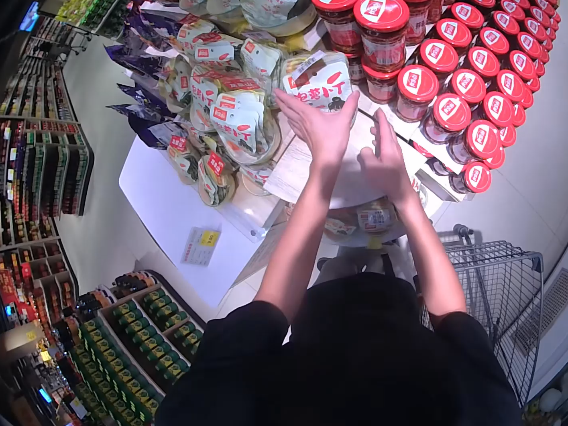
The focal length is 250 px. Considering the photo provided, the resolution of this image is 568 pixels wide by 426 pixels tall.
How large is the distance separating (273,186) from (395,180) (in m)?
0.264

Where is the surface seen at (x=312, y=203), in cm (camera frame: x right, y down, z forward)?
(4.2, -1.4, 36.8)

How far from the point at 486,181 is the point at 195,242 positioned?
0.820 metres

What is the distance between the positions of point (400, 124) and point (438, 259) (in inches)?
10.40

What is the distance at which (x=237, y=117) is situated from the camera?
0.404 m

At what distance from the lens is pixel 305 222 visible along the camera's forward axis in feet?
1.211

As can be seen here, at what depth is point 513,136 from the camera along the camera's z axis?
33.7 centimetres

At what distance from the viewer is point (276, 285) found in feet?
1.219

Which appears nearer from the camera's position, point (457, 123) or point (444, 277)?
point (457, 123)

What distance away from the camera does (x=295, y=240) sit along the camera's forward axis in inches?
14.66

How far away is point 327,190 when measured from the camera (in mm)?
368

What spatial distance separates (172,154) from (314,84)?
1.575 feet

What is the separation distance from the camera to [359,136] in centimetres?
45.1

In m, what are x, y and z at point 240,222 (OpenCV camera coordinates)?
(-0.136, 0.030, 0.766)

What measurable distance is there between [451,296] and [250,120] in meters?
0.444

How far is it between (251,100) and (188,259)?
1.934ft

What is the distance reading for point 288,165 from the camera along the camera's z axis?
521mm

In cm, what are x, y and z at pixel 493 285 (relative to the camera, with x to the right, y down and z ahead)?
(82.5, 29.1, 69.6)

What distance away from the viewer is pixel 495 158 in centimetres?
36.4
